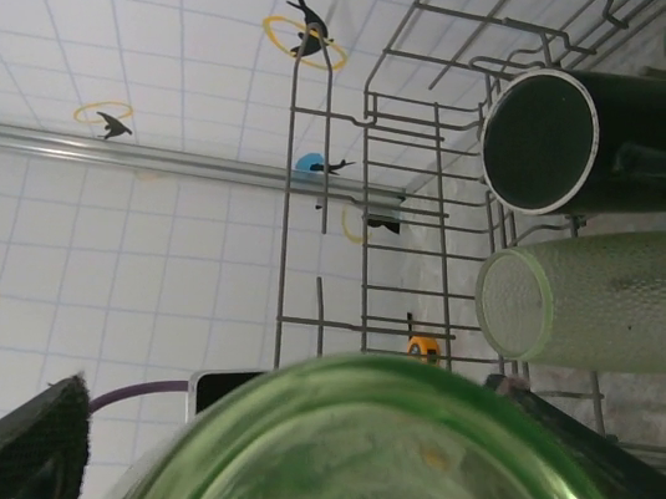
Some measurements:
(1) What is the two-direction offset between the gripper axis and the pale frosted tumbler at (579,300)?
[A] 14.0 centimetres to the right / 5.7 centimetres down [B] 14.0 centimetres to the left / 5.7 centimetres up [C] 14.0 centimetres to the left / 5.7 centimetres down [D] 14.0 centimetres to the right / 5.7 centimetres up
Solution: A
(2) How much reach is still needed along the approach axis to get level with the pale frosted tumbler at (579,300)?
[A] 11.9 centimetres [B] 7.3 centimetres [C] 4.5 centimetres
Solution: A
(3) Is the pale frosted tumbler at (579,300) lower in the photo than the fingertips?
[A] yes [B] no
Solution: B
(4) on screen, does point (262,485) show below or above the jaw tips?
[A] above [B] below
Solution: B
